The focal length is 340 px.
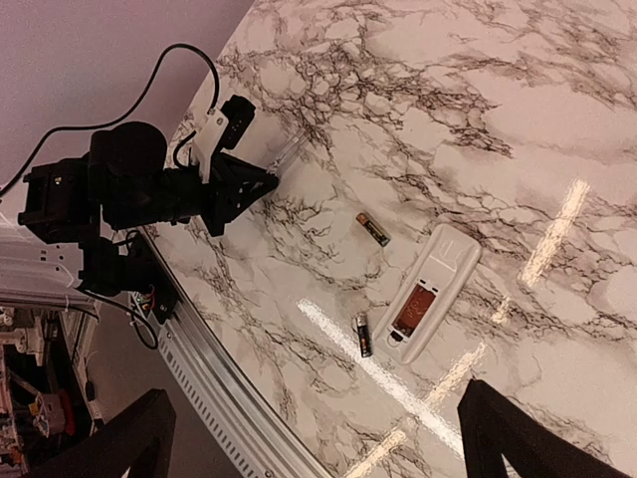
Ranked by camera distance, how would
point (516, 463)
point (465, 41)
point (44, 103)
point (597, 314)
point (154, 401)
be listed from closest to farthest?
point (516, 463) → point (154, 401) → point (597, 314) → point (465, 41) → point (44, 103)

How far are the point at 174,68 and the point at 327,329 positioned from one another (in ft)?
1.906

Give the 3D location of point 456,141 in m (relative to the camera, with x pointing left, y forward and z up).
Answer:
(-0.144, 0.311, 0.094)

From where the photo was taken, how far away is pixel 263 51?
50.7 cm

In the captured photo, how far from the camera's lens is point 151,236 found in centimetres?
60.3

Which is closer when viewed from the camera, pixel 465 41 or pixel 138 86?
pixel 465 41

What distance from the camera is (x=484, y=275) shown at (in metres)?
0.280

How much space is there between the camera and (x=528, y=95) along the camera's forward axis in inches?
10.68

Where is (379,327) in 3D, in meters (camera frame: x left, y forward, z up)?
(-0.065, 0.310, -0.085)

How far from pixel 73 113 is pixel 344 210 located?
1.787ft

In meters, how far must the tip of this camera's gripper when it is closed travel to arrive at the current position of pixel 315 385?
0.289

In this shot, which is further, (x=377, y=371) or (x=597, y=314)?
(x=377, y=371)

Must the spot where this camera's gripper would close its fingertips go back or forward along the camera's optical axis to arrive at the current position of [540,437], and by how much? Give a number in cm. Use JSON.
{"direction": "back", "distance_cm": 3.6}

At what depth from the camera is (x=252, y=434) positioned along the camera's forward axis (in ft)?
1.302

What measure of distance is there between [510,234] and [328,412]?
0.261 meters

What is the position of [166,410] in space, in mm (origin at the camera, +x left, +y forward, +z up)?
(44, 89, -53)

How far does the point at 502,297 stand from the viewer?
0.267m

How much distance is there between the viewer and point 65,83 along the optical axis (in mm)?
470

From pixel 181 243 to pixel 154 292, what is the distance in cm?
10.0

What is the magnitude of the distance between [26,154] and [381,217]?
0.643 metres

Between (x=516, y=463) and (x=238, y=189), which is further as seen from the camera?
(x=238, y=189)

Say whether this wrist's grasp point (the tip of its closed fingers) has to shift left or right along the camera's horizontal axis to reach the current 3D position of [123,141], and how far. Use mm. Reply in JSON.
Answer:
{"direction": "left", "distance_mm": 159}

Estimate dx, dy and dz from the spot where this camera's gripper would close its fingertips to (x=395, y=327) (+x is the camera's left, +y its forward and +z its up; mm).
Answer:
(-75, 205, -31)

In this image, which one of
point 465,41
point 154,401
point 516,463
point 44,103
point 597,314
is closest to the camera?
point 516,463

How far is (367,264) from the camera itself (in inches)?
13.69

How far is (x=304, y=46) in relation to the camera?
0.453 metres

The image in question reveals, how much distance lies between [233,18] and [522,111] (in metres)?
0.605
